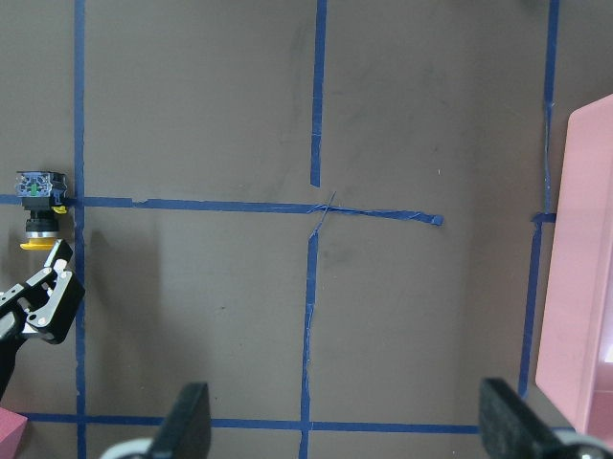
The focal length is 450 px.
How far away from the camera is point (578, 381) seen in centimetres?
39.8

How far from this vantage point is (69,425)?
0.479 metres

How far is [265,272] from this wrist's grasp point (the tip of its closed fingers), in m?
0.312

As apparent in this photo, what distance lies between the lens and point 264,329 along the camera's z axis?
1.550 feet

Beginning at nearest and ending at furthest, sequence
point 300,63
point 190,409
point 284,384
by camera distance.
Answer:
point 190,409, point 300,63, point 284,384

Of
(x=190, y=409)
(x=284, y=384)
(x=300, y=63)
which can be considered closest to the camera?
(x=190, y=409)

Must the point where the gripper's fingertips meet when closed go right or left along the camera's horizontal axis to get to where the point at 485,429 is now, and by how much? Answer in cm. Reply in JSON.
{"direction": "right", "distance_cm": 4.4}

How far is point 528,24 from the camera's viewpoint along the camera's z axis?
1.468ft

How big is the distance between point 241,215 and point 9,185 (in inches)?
9.51

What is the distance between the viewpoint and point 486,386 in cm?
14.2

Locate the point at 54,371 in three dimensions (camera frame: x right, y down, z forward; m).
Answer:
(-0.271, 0.150, 0.474)

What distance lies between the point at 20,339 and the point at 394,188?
36.6 centimetres

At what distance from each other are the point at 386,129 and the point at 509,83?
13.3 centimetres

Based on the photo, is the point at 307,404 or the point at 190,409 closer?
the point at 190,409

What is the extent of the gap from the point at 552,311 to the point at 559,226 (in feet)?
0.289

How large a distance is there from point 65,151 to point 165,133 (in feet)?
0.341

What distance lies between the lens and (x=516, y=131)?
457 millimetres

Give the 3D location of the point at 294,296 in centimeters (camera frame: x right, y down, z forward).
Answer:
(-1.4, 6.9, 47.0)

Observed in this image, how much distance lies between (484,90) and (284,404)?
391 mm

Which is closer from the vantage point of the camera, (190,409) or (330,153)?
(190,409)

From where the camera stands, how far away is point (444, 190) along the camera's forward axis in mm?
462

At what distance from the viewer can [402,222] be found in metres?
0.464

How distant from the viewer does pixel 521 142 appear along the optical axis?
458 millimetres

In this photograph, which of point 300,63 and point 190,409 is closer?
point 190,409

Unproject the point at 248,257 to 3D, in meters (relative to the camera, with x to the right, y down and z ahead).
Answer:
(-0.062, 0.028, 0.465)

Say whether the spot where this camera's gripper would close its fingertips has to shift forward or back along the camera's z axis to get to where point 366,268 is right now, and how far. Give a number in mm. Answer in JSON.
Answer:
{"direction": "forward", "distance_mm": 308}

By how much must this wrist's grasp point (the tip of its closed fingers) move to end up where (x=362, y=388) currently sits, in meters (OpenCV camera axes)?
(0.047, 0.112, 0.319)
